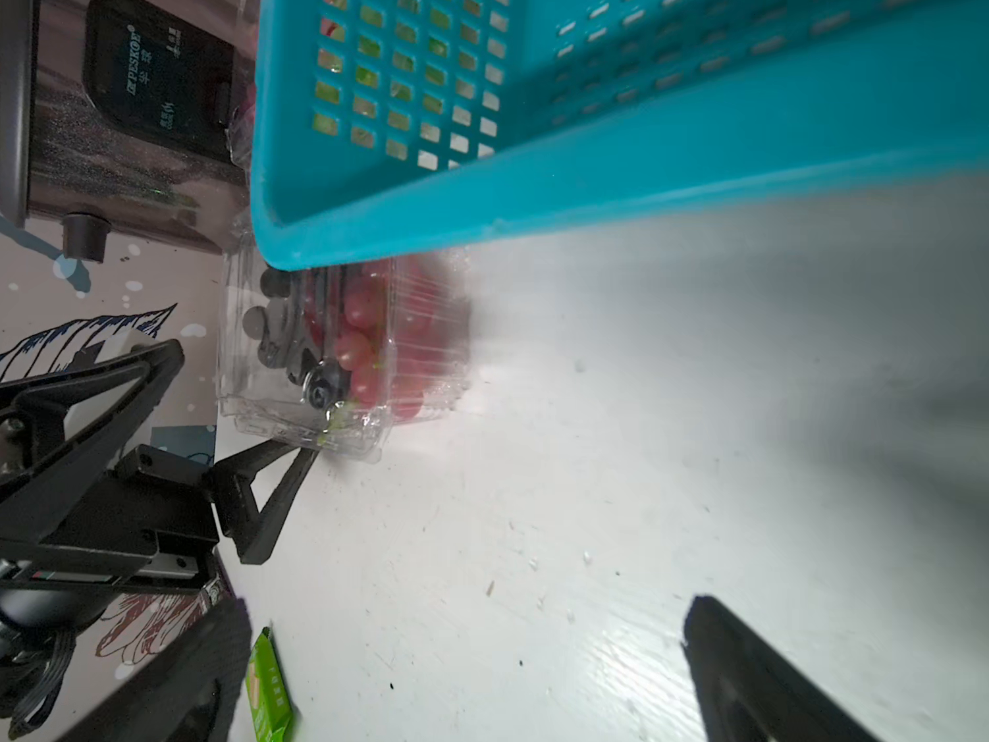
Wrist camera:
- In the image from the wrist camera, what shift lines the gripper up on the teal basket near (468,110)?
- Left 0.1 centimetres / up 9.5 centimetres
- What advance is still needed to bring the fingertips level with the teal basket?
- 15.2 centimetres
